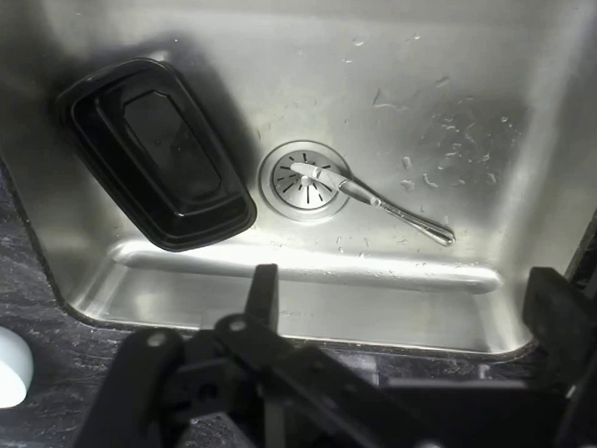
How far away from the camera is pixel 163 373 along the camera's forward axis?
0.097 m

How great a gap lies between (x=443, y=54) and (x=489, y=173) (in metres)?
0.154

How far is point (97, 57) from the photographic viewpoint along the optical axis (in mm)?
490

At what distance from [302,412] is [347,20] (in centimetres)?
42.1

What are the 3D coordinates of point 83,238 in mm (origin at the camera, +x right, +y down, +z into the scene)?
(-263, 18, 572)

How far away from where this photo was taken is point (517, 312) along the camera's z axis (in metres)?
0.531

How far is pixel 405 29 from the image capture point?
1.436 ft

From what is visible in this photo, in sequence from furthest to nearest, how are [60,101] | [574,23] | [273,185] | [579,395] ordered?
[273,185] → [60,101] → [574,23] → [579,395]

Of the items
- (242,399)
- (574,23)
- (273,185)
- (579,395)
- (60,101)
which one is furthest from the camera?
(273,185)

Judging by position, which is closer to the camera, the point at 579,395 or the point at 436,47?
the point at 579,395

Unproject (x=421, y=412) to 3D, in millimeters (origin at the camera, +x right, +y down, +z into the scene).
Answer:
(22, 34, 80)

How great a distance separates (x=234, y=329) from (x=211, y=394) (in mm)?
18

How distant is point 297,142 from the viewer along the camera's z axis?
538 mm

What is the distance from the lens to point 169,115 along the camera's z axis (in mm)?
517

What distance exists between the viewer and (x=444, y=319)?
1.825ft

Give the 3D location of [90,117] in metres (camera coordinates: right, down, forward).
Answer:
(-0.220, -0.113, 0.497)

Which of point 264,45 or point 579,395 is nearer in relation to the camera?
point 579,395

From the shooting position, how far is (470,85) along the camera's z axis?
46.5 centimetres

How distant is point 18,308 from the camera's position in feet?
1.741

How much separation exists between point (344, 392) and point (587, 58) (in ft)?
1.466

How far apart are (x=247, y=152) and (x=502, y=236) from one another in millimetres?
331

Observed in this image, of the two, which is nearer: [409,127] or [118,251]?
[409,127]

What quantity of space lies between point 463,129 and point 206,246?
0.329 metres
